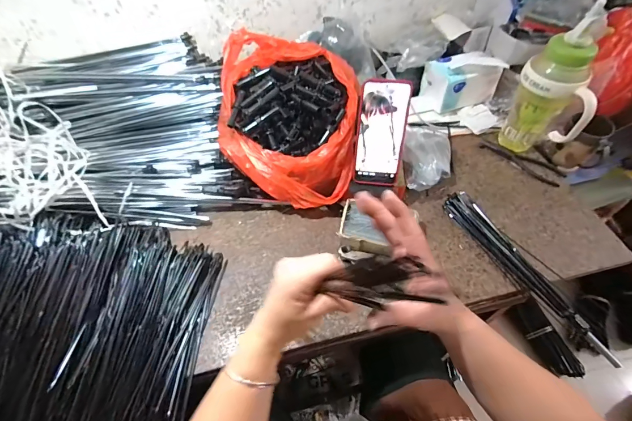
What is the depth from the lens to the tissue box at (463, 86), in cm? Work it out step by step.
Edge pixels: (420, 87), (508, 67)
True size across the line of sight ≈ 20.3 cm
Size in the image = sqrt((508 - 420)^2 + (87 - 67)^2) = 90 px
Focal length ≈ 320 px
Depth = focal length * true size / size in the image = 320 * 20.3 / 90 = 72.2 cm
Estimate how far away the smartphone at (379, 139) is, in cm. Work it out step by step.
Edge pixels: (388, 79), (376, 186)
True size across the line of sight ≈ 17.8 cm
Size in the image = sqrt((388 - 376)^2 + (186 - 79)^2) = 108 px
Depth = focal length * true size / size in the image = 320 * 17.8 / 108 = 52.7 cm
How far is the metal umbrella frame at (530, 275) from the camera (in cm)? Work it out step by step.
Edge pixels: (448, 195), (614, 366)
True size across the line of sight ≈ 39.3 cm
Size in the image = sqrt((614 - 448)^2 + (366 - 195)^2) = 238 px
Depth = focal length * true size / size in the image = 320 * 39.3 / 238 = 52.8 cm
